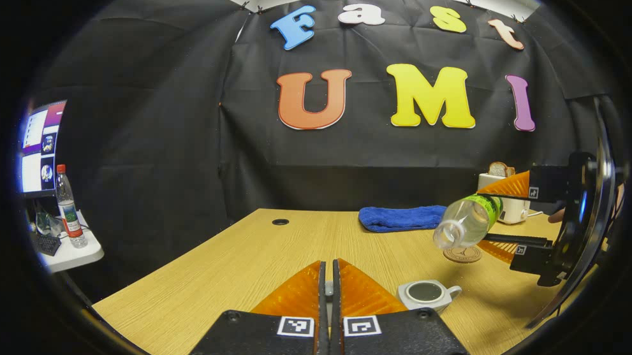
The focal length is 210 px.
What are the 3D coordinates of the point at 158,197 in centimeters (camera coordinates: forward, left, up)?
(58.1, 58.1, -8.2)

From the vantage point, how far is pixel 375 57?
2.131 feet

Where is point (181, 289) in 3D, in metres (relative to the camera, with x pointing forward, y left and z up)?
(0.230, 0.225, -0.205)

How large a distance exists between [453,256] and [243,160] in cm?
81.7

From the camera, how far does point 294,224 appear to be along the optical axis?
590 millimetres

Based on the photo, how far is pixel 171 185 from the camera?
629 mm

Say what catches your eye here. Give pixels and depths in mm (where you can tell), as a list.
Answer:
- white teapot (426, 294): 165 mm
- wooden table (225, 269): 317 mm
- bottle (468, 221)
- folded blue towel (402, 217): 544 mm
- small side table (69, 253)
- white appliance (509, 202)

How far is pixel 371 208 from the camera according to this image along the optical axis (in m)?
0.611

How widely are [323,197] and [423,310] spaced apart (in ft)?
2.201

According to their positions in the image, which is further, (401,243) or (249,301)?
(401,243)

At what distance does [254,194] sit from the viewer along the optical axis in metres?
0.822

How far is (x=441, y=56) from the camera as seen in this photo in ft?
1.853

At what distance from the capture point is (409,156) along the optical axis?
0.640 meters

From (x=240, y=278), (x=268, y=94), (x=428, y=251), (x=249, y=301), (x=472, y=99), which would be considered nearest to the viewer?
(x=249, y=301)

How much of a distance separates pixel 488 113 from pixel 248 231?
97.0 cm

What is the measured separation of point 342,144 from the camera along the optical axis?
27.62 inches

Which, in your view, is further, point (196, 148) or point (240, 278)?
point (196, 148)

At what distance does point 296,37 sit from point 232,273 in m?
1.031
